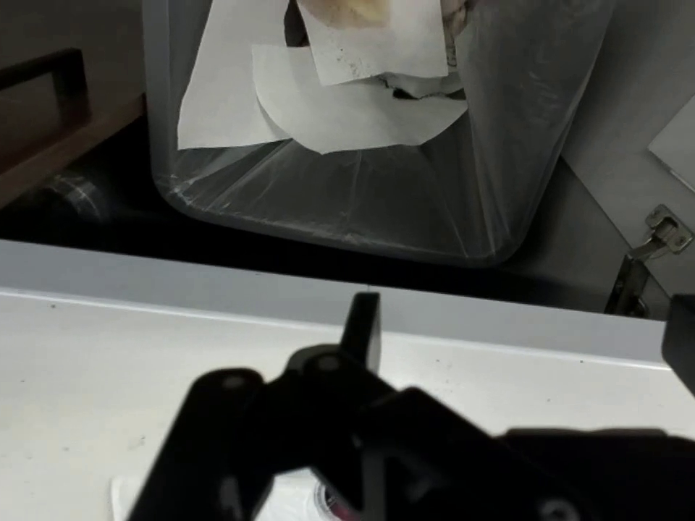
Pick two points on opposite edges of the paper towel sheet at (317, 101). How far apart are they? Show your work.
Real size ≈ 21.7 cm
Edges: (255, 80), (429, 139)
Size in pixels = sqrt((429 - 255)^2 + (139 - 80)^2) = 184 px
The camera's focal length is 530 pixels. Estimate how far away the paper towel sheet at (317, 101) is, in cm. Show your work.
Distance from the camera = focal length * real size / size in pixels = 530 * 21.7 / 184 = 62.5 cm
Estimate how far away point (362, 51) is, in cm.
65.1
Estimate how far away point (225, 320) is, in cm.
23.5
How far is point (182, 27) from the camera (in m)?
0.468
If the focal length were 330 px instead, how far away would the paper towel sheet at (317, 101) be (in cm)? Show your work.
Distance from the camera = focal length * real size / size in pixels = 330 * 21.7 / 184 = 38.9 cm
